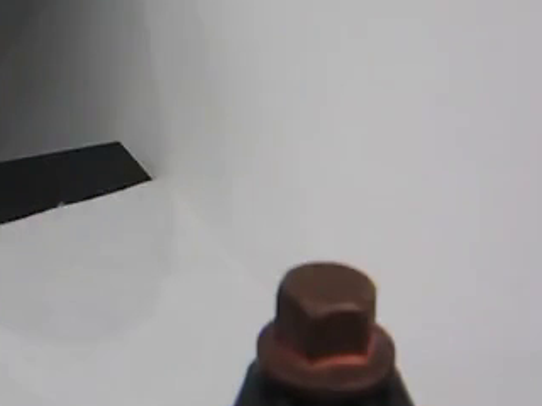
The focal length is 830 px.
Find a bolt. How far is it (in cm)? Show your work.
Pixel: (326, 300)
Endpoints: (276, 312), (375, 312)
Span in pixels = 375 - 276 = 99 px
Physical span ≈ 1.2 cm
Depth = focal length × physical span / span in pixels = 830 × 1.2 / 99 = 10.1 cm
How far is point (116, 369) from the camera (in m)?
0.511
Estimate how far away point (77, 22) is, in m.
0.641
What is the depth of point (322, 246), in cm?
58.0
